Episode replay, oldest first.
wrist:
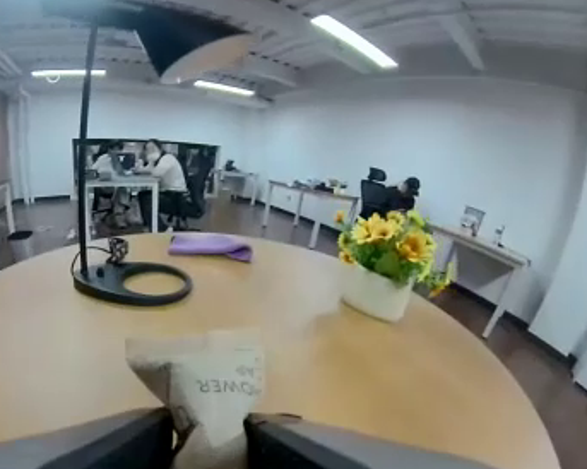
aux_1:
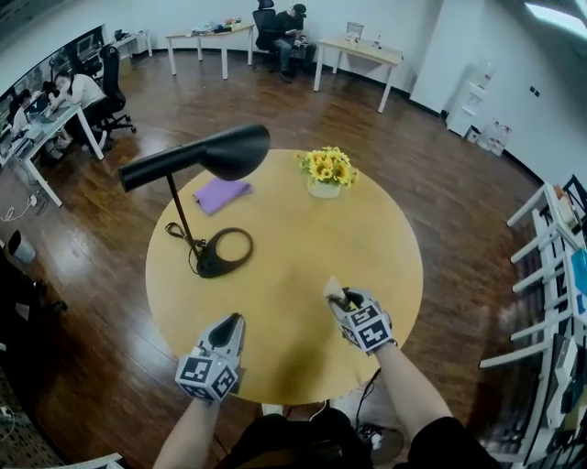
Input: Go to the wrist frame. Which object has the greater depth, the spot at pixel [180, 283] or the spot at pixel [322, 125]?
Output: spot at pixel [322, 125]
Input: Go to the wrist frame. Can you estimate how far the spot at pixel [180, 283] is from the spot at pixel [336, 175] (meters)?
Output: 4.41
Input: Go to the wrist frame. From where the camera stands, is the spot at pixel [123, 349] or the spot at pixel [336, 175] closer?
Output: spot at pixel [123, 349]
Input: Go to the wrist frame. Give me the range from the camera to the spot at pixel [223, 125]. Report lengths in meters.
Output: 5.96
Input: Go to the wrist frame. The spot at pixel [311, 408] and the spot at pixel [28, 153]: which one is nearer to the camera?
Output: spot at pixel [311, 408]
